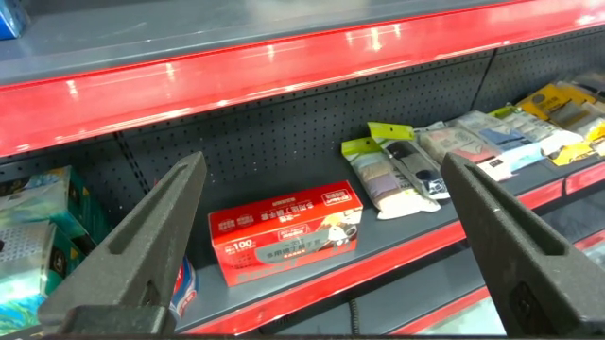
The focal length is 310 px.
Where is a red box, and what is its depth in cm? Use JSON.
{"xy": [280, 232], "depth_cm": 47.2}
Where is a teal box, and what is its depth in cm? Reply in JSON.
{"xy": [41, 256], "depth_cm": 36.6}
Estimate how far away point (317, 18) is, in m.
0.249
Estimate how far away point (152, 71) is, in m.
0.209
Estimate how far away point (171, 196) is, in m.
0.100
